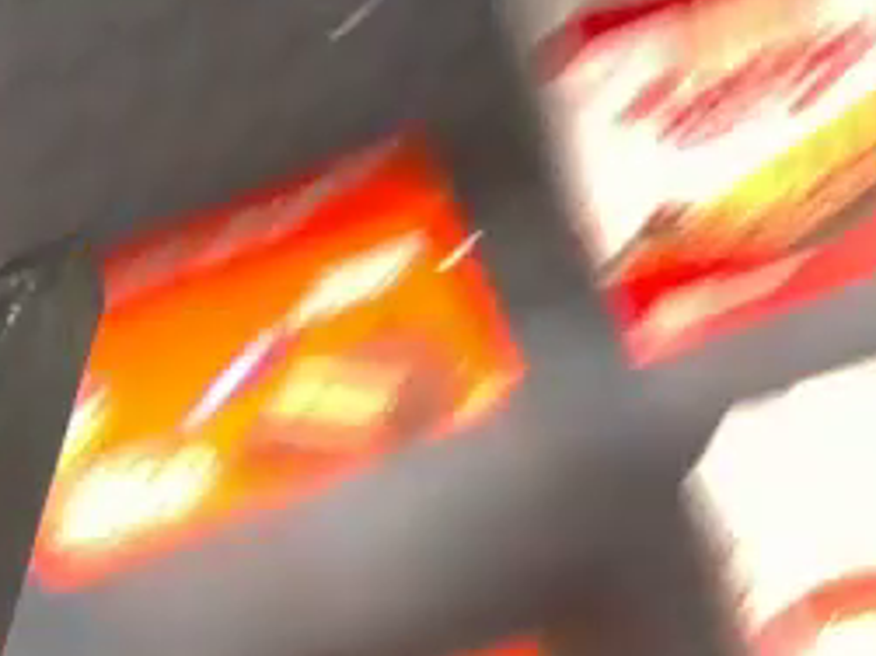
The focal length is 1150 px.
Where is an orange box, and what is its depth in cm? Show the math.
Pixel: (301, 347)
Edges: (182, 223), (292, 495)
Span in the image = √((292 - 182)² + (495 - 223)²) = 293 px
Actual span ≈ 9.9 cm
Distance from the camera = focal length × actual span / span in the image = 1150 × 9.9 / 293 = 38.9 cm
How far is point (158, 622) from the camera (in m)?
0.374
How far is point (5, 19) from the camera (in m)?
0.311
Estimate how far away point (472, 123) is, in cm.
37.3
